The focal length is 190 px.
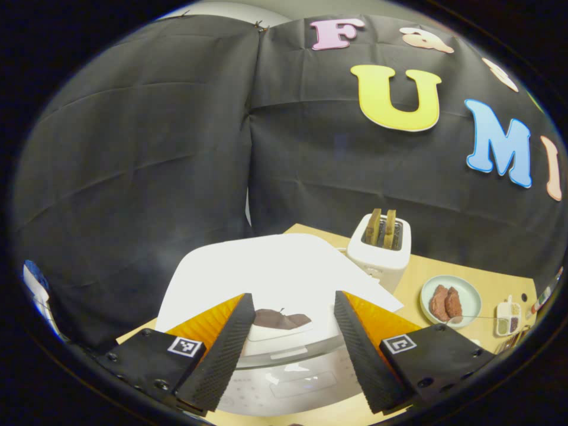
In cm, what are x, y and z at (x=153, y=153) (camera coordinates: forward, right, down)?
(57.9, -51.5, -26.7)

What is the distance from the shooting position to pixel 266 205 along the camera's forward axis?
95.4cm

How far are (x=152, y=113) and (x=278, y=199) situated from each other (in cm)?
73.5

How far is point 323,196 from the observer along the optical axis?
77.0 centimetres

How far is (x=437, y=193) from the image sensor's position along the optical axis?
509 mm

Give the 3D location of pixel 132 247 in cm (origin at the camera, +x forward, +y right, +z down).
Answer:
(60.1, -64.6, 15.8)

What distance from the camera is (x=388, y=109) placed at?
50.4cm

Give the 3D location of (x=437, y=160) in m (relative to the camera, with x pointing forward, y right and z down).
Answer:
(0.471, 0.530, -0.215)

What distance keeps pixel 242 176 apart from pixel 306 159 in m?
0.316

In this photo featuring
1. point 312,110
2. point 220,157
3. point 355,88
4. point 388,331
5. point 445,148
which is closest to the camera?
point 388,331

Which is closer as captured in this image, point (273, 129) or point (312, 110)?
point (312, 110)

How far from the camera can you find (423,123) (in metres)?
0.451

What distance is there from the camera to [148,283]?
0.664 m

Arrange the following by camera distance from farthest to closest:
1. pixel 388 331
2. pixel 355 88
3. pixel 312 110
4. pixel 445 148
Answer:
pixel 312 110, pixel 355 88, pixel 445 148, pixel 388 331

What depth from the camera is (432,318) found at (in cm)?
27.1

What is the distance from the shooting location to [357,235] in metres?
0.413

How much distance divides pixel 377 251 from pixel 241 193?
0.706 m

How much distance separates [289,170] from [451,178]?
667 millimetres

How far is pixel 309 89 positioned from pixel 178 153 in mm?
611

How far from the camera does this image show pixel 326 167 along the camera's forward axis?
0.720m

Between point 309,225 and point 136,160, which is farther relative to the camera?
point 309,225

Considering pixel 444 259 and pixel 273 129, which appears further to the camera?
pixel 273 129

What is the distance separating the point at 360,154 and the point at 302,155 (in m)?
0.243
